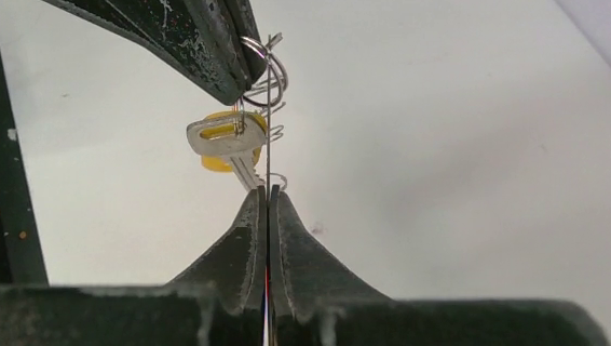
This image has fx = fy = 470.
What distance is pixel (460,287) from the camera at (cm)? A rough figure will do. 45 cm
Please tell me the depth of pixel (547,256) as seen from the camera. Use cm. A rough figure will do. 49 cm
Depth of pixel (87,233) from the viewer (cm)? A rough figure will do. 40 cm
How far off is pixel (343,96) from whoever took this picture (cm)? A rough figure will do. 52 cm
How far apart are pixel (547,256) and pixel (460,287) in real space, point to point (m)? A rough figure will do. 0.11 m
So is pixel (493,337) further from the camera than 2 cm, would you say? Yes
